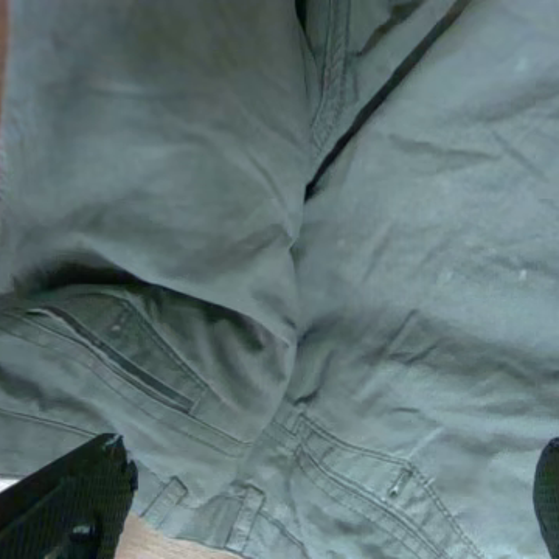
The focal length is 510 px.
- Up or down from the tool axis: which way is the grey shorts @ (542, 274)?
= down
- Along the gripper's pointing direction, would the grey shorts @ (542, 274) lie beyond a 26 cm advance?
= no
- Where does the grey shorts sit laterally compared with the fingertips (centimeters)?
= right 10.4
